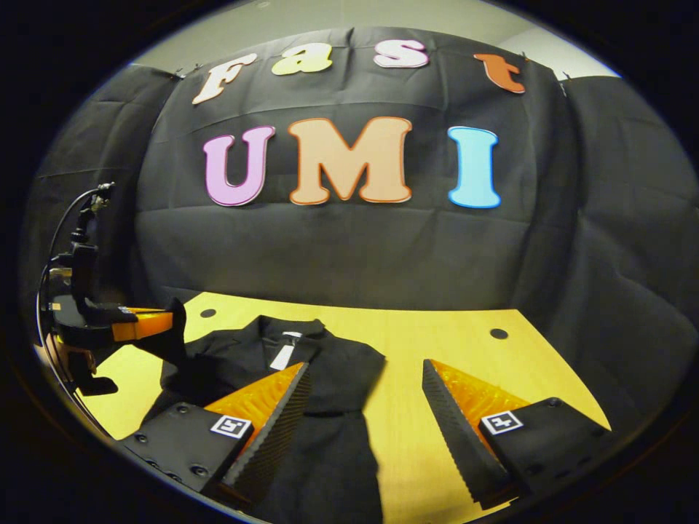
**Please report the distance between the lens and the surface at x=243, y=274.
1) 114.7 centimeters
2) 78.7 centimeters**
2)

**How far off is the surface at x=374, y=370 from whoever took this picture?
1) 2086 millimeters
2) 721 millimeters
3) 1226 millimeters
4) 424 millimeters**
4)

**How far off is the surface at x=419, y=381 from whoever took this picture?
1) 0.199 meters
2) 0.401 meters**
2)

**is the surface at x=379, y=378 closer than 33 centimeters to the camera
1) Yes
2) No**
2)

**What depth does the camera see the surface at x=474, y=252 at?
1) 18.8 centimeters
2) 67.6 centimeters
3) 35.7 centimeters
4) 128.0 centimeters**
2)

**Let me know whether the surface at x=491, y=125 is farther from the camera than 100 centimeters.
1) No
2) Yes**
1)

